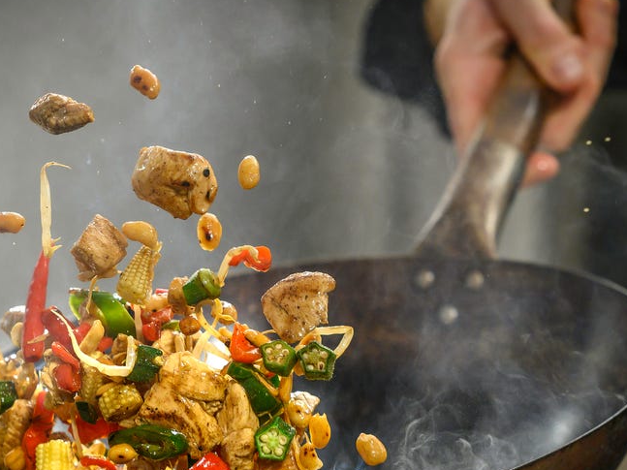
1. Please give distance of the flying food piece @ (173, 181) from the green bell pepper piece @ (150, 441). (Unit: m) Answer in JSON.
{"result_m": 0.106}
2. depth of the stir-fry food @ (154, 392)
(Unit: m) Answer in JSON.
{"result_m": 0.660}
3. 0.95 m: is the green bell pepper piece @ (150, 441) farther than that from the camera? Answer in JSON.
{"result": false}
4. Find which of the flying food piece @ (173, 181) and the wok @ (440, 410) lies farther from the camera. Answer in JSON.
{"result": "wok"}
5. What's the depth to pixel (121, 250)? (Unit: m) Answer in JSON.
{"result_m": 0.677}
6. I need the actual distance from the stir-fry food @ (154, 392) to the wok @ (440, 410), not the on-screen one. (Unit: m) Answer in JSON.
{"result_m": 0.171}
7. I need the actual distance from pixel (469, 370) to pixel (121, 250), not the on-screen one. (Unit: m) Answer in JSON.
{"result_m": 0.208}
